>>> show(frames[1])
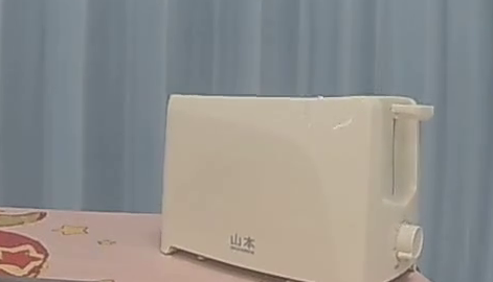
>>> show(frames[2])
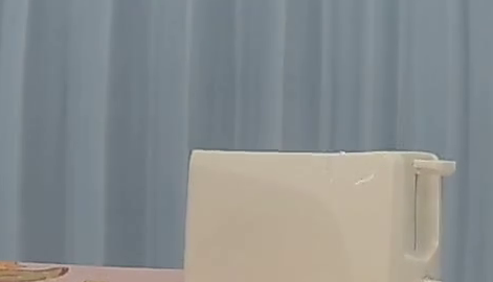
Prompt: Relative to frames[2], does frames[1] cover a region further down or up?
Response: down

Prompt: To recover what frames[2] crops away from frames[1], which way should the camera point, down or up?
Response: down

